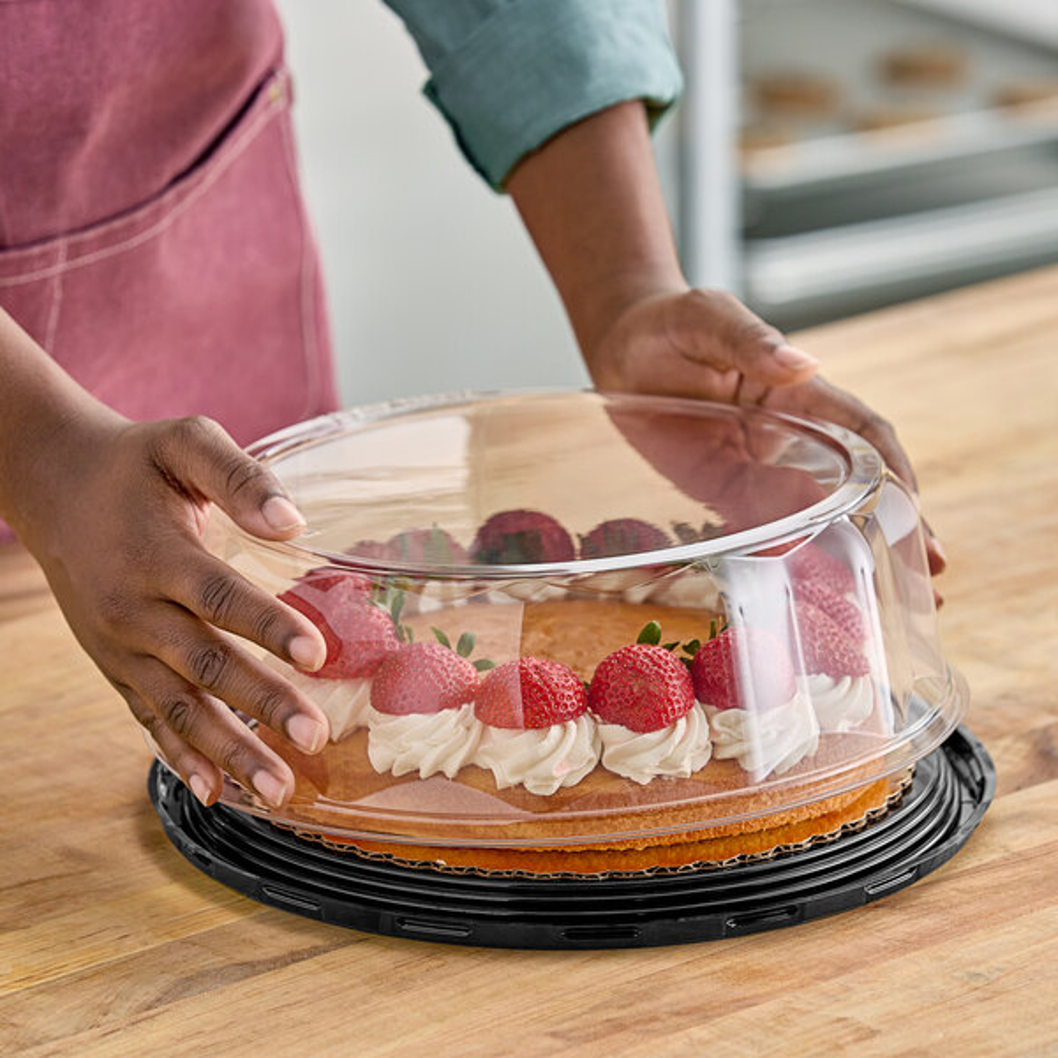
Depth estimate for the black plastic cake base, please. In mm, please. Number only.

826

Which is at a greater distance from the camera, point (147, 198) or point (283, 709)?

point (147, 198)

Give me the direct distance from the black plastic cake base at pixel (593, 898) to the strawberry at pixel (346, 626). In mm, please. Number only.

124

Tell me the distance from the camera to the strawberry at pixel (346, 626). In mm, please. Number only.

858

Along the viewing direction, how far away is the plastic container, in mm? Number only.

868

